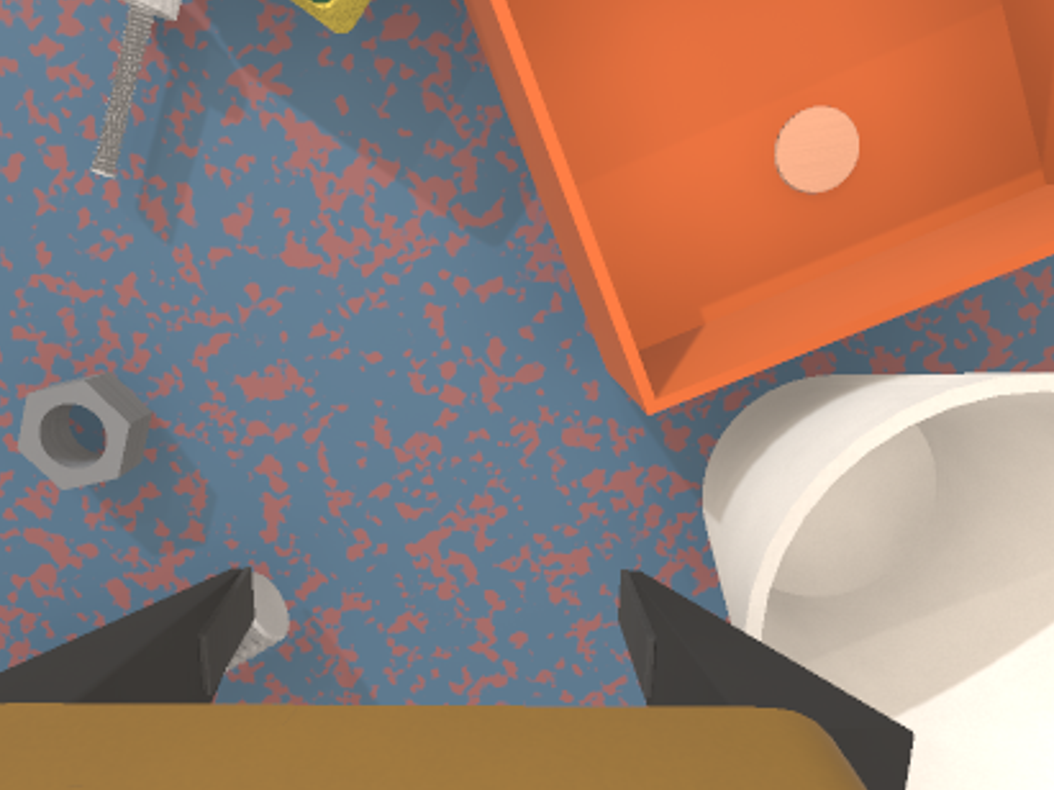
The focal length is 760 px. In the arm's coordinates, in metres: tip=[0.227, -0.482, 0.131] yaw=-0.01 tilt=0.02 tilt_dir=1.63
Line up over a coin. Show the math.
Coin: at (816, 150)
Spot straight below the gripper: (445, 529)
Offset right in the image ~ 0.090 m
Offset up in the image ~ 0.099 m
Image right, in the arm's axes = (cos(yaw), sin(yaw)) = (cos(-0.01), sin(-0.01)) = (1.000, -0.010)
Image up, in the arm's axes = (-sin(yaw), cos(yaw)) = (0.010, 1.000)
Move = offset right * image right + offset up * image up = 0.090 * (1.000, -0.010) + 0.099 * (0.010, 1.000) = (0.091, 0.098) m
Goal = tip + move = (0.227, -0.482) + (0.091, 0.098) = (0.318, -0.384) m
Length of the move = sqrt(0.091**2 + 0.098**2) = 0.134 m
Lined up already (within 0.02 m)? 0.134 >= 0.02, so no
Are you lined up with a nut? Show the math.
Nut: at (60, 442)
Spot straight below the gripper: (445, 529)
Offset right in the image ~ -0.099 m
Offset up in the image ~ 0.026 m
Image right, in the arm's axes = (cos(yaw), sin(yaw)) = (cos(-0.01), sin(-0.01)) = (1.000, -0.010)
Image up, in the arm's axes = (-sin(yaw), cos(yaw)) = (0.010, 1.000)
Move = offset right * image right + offset up * image up = -0.099 * (1.000, -0.010) + 0.026 * (0.010, 1.000) = (-0.099, 0.027) m
Goal = tip + move = (0.227, -0.482) + (-0.099, 0.027) = (0.128, -0.455) m
Length of the move = sqrt((-0.099)**2 + 0.027**2) = 0.103 m
Lined up (within 0.02 m)? 0.103 >= 0.02, so no
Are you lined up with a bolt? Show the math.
Bolt: at (134, 50)
Spot straight below the gripper: (445, 529)
Offset right in the image ~ -0.070 m
Offset up in the image ~ 0.119 m
Image right, in the arm's axes = (cos(yaw), sin(yaw)) = (cos(-0.01), sin(-0.01)) = (1.000, -0.010)
Image up, in the arm's axes = (-sin(yaw), cos(yaw)) = (0.010, 1.000)
Move = offset right * image right + offset up * image up = -0.070 * (1.000, -0.010) + 0.119 * (0.010, 1.000) = (-0.069, 0.120) m
Goal = tip + move = (0.227, -0.482) + (-0.069, 0.120) = (0.158, -0.362) m
Length of the move = sqrt((-0.069)**2 + 0.120**2) = 0.138 m
Lined up (within 0.02 m)? 0.138 >= 0.02, so no
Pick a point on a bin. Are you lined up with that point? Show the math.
Bin: at (762, 34)
Spot straight below the gripper: (445, 529)
Offset right in the image ~ 0.076 m
Offset up in the image ~ 0.125 m
Image right, in the arm's axes = (cos(yaw), sin(yaw)) = (cos(-0.01), sin(-0.01)) = (1.000, -0.010)
Image up, in the arm's axes = (-sin(yaw), cos(yaw)) = (0.010, 1.000)
Move = offset right * image right + offset up * image up = 0.076 * (1.000, -0.010) + 0.125 * (0.010, 1.000) = (0.077, 0.124) m
Goal = tip + move = (0.227, -0.482) + (0.077, 0.124) = (0.304, -0.358) m
Length of the move = sqrt(0.077**2 + 0.124**2) = 0.146 m
Lined up (within 0.02 m)? 0.146 >= 0.02, so no
